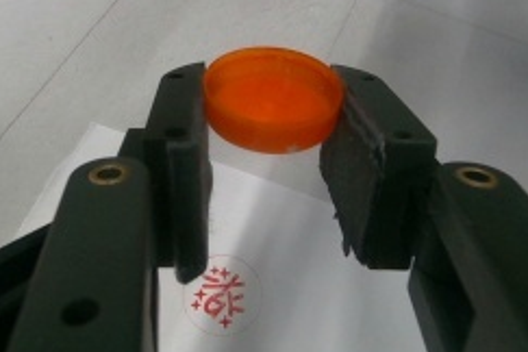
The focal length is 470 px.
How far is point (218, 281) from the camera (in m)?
0.143
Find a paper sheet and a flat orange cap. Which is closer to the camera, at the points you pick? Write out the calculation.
Paper sheet: at (285, 322), depth ≈ 13.8 cm
Flat orange cap: at (274, 94), depth ≈ 8.4 cm
Depths: 8.4 < 13.8
Closer to the camera: flat orange cap
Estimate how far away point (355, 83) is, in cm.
8.5
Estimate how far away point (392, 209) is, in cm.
7.2
